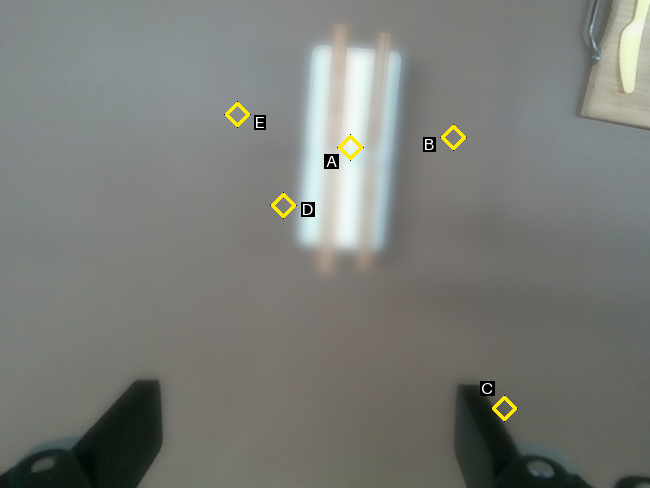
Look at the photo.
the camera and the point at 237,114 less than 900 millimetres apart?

Yes

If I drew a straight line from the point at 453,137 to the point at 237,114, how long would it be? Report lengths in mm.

264

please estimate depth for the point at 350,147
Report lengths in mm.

530

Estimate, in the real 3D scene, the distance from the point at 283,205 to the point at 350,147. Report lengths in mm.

136

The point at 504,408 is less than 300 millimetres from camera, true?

No

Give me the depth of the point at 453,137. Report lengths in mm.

600

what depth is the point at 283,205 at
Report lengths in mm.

627

